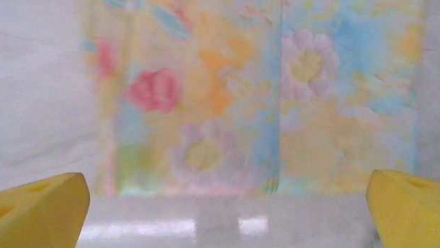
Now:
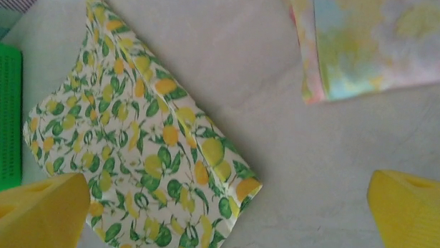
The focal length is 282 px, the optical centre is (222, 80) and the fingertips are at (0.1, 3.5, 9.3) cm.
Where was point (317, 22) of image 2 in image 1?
[121, 131]
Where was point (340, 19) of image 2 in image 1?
[144, 134]
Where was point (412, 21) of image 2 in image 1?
[199, 152]
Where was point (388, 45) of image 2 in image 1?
[177, 170]
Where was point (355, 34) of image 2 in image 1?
[153, 150]
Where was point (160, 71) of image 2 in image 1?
out of view
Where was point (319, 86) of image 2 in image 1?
[113, 188]
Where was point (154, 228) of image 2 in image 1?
out of view
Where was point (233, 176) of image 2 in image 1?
out of view
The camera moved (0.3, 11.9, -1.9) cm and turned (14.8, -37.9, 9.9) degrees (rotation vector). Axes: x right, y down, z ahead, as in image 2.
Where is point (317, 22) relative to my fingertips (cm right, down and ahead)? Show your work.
In image 1: (121, 131)
Lens distortion: small
With the camera's turn undone = (121, 131) rotated by (-14.8, 37.9, -9.9) degrees = (333, 215)
Shift in y = 215 - 22 = 193 px
Pixels from centre = 215 - 80 = 135 px
Depth = (focal length * move down - pixels from centre * move ahead) / shift = (282 * 11.9 - 135 * (-1.9)) / 193 = (3355.8 - (-256.5)) / 193 = 3612.3 / 193 = 18.7 cm
Right of the camera = (x - centre x) * depth / focal length = (317 - 222) * 18.7 / 282 = 6.3 cm
Down from the camera = (y - centre y) * depth / focal length = (22 - 80) * 18.7 / 282 = -3.8 cm
Offset = (right, down, depth) - fingertips = (6.3, -3.8, 18.7) - (0.1, 3.5, 9.3) = (6.2, -7.3, 9.4) cm
Between the fingers? no
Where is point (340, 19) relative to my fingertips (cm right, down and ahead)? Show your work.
In image 1: (144, 134)
Lens distortion: small
With the camera's turn undone = (144, 134) rotated by (-14.8, 37.9, -9.9) degrees = (361, 220)
Shift in y = 220 - 19 = 201 px
Pixels from centre = 220 - 80 = 140 px
Depth = (focal length * move down - pixels from centre * move ahead) / shift = (282 * 11.9 - 140 * (-1.9)) / 201 = (3355.8 - (-266)) / 201 = 3621.8 / 201 = 18.0 cm
Right of the camera = (x - centre x) * depth / focal length = (340 - 222) * 18.0 / 282 = 7.5 cm
Down from the camera = (y - centre y) * depth / focal length = (19 - 80) * 18.0 / 282 = -3.9 cm
Offset = (right, down, depth) - fingertips = (7.5, -3.9, 18.0) - (0.1, 3.5, 9.3) = (7.4, -7.4, 8.7) cm
Between the fingers? no
